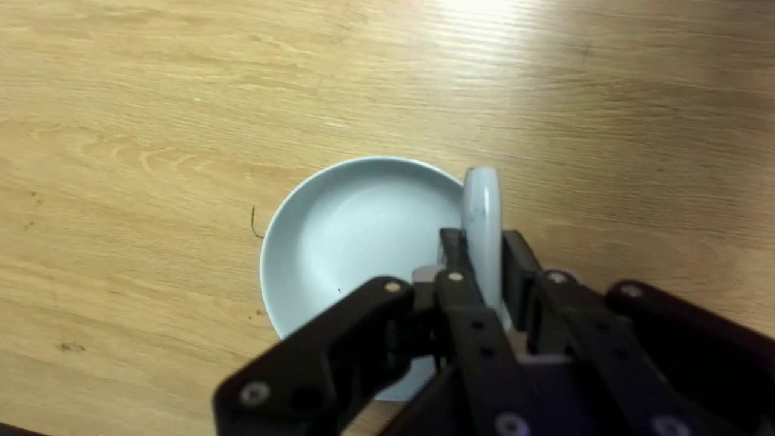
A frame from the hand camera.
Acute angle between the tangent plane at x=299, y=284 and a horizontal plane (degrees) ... 68°
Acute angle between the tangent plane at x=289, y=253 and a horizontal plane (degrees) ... 78°
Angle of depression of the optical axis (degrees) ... 75°
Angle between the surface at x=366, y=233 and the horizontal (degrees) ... 2°
